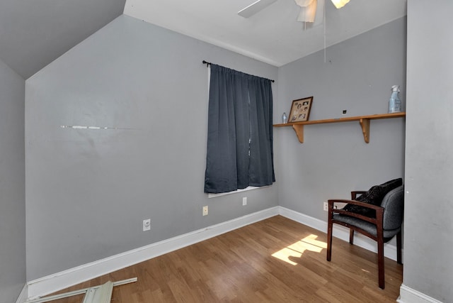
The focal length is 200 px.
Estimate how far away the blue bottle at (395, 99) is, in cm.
197.1
